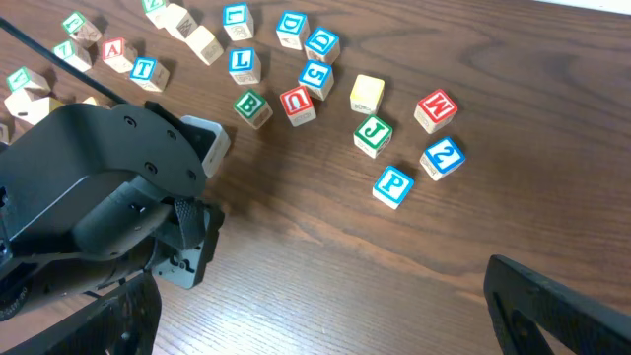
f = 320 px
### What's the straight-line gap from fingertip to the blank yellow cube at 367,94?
28.5 cm

